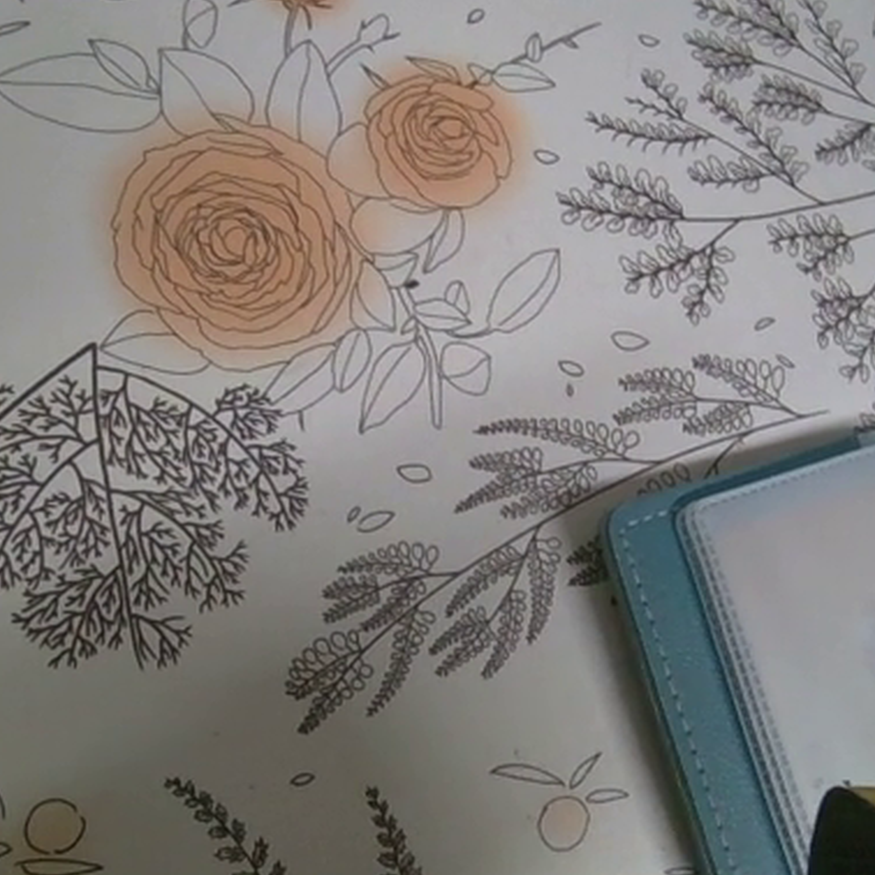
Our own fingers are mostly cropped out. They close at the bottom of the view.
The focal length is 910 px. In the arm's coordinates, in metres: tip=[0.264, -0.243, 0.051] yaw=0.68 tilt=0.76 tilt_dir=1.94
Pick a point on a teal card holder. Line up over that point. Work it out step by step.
Teal card holder: at (873, 607)
Where the gripper would land: (326, 811)
Gap right in the image ≈ 0.089 m
Gap up in the image ≈ 0.029 m
Image right, in the arm's axes = (cos(yaw), sin(yaw)) = (cos(0.68), sin(0.68)) = (0.778, 0.629)
Image up, in the arm's axes = (-sin(yaw), cos(yaw)) = (-0.629, 0.778)
Move = gap right × image right + gap up × image up = 0.089 × (0.778, 0.629) + 0.029 × (-0.629, 0.778) = (0.051, 0.079) m
New position = tip + move = (0.264, -0.243) + (0.051, 0.079) = (0.315, -0.164) m
Length of the move = √(0.051² + 0.079²) = 0.094 m
Lined up to begin with (within 0.02 m)? 0.094 ≥ 0.02, so no
